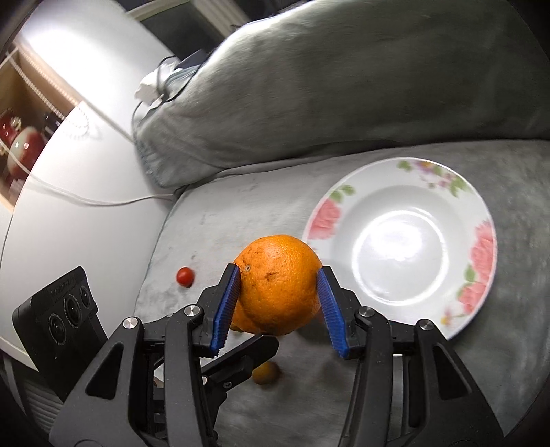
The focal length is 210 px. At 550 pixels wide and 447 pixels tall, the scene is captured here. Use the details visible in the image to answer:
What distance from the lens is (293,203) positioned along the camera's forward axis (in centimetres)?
28.1

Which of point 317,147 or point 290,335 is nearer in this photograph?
point 290,335

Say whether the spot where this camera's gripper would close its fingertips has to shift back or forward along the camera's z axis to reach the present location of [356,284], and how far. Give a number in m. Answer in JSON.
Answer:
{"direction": "forward", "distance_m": 0.045}

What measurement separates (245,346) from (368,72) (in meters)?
0.248

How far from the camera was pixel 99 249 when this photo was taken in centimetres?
35.5

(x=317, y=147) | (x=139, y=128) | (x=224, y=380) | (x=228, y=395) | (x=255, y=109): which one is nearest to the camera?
(x=224, y=380)

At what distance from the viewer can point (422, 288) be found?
138 millimetres

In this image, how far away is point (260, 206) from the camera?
0.316 metres

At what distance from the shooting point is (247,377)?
0.088m

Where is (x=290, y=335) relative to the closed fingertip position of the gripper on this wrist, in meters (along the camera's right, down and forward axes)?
(0.013, 0.083, 0.061)

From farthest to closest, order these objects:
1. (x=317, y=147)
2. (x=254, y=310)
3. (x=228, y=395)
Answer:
1. (x=317, y=147)
2. (x=228, y=395)
3. (x=254, y=310)

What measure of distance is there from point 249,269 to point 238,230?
19.9 centimetres

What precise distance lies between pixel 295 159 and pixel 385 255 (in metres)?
0.211

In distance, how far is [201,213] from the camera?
15.96 inches

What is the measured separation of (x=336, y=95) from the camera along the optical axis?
0.644ft

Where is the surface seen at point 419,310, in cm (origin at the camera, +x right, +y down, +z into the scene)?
(11.6, 7.6, 13.0)

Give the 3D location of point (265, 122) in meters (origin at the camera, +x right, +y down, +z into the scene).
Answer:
(-0.014, -0.125, 0.260)

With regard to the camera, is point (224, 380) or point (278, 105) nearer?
point (224, 380)

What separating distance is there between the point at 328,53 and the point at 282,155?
18.7 centimetres

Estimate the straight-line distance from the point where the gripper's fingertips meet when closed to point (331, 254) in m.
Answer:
0.084

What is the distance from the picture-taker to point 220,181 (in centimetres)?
42.6

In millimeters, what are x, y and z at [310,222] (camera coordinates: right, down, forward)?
(34, 6, 210)

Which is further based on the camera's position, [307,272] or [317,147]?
[317,147]

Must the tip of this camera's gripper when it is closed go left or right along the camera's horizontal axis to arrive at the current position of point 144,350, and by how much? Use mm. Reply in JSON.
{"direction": "left", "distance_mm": 50}

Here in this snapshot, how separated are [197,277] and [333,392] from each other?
26.3 centimetres

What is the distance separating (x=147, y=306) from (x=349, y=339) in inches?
17.81

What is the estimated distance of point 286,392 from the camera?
15.4 centimetres
